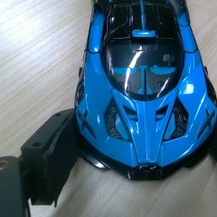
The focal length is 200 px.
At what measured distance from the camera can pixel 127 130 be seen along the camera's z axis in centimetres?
7.9

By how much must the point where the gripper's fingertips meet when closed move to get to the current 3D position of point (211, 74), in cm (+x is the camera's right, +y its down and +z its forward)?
(5.1, -3.1, 1.5)

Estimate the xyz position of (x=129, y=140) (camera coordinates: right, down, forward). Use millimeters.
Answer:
(9, 13, 79)

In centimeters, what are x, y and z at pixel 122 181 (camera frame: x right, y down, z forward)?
(0.7, 3.7, 10.0)

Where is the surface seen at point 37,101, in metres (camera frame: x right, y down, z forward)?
(-0.044, -0.004, 0.127)

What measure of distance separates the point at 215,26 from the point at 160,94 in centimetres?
11.4

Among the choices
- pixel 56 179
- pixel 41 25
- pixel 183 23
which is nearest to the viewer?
pixel 56 179

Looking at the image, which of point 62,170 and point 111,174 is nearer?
point 62,170

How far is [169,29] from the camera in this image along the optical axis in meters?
0.087

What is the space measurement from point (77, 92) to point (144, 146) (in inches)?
1.46

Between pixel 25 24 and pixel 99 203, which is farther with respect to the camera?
pixel 25 24

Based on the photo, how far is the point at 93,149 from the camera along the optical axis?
83 mm

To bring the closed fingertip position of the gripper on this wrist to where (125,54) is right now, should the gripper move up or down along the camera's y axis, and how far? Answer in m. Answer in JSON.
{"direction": "up", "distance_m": 0.031}

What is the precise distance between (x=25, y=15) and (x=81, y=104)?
5.03 inches

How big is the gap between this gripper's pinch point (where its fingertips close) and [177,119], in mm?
35

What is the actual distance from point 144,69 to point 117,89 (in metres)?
0.014

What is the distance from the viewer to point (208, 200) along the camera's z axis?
91 millimetres

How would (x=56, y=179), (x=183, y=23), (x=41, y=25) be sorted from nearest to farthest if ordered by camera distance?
(x=56, y=179)
(x=183, y=23)
(x=41, y=25)

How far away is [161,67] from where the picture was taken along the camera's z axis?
8.1cm

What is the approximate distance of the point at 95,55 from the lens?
8.8 centimetres

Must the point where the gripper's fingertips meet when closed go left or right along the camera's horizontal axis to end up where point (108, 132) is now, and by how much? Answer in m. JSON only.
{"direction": "left", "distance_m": 0.019}

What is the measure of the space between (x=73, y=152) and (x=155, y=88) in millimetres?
45

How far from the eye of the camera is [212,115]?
80 millimetres

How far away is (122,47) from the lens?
0.086m

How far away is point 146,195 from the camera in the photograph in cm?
9.5

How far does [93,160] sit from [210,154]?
0.195 ft

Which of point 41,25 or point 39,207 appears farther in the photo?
point 41,25
